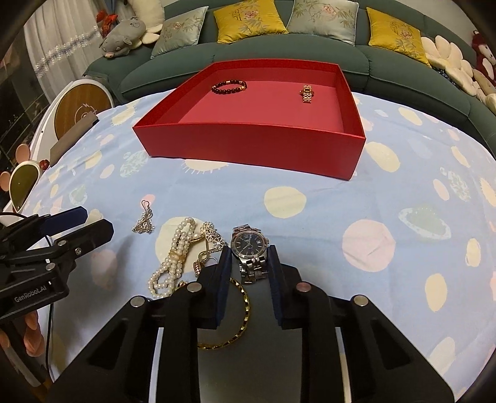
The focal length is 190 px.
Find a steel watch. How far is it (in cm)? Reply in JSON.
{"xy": [248, 244], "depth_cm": 12.5}
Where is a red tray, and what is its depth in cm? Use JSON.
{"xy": [264, 125], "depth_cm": 14.2}
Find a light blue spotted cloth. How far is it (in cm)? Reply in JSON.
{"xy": [405, 235], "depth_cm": 12.1}
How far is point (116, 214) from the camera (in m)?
0.18
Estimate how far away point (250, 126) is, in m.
0.15
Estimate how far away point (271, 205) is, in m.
0.16
